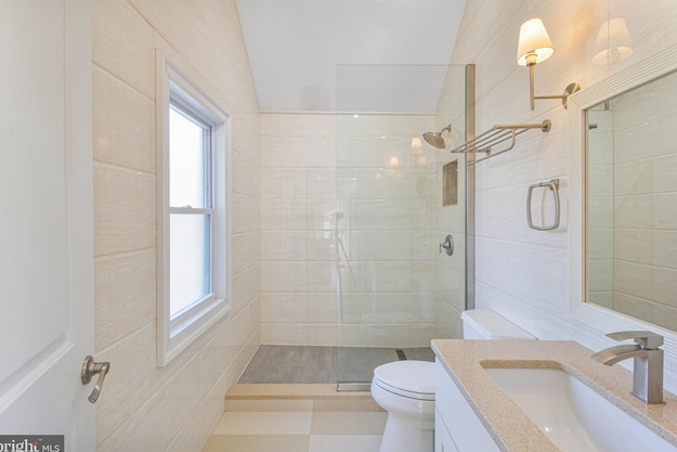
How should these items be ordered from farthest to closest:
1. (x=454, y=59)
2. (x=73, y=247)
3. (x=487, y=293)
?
(x=454, y=59), (x=487, y=293), (x=73, y=247)

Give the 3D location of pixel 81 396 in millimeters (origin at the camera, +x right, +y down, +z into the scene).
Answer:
(-613, 406, 756)

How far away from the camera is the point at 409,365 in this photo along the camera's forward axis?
1.78 m

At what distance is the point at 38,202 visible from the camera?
0.60m

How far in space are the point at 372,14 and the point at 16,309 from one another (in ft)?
8.32

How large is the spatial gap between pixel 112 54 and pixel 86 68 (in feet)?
0.81

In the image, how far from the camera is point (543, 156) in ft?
4.57

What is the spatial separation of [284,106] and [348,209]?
3.66 ft

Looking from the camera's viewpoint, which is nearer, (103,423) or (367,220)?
(103,423)

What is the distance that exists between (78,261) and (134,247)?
14.3 inches

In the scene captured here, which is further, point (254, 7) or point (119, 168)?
point (254, 7)

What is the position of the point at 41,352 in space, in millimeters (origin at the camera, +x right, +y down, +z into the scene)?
(-570, 243, 607)

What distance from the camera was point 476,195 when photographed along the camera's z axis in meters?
2.10

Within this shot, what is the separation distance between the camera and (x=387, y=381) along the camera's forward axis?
162 centimetres

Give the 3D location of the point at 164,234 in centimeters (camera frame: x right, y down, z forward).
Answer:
(-71, 4, 129)

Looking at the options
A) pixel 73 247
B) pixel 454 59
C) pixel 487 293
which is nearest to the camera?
pixel 73 247

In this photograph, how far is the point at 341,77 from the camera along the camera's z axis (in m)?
2.54

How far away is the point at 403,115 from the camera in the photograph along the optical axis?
257cm

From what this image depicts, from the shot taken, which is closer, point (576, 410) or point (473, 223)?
point (576, 410)

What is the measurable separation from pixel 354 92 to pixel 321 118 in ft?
1.56

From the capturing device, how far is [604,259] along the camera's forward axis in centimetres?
108

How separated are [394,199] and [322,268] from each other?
94cm

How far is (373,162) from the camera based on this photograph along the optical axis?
2.56 metres
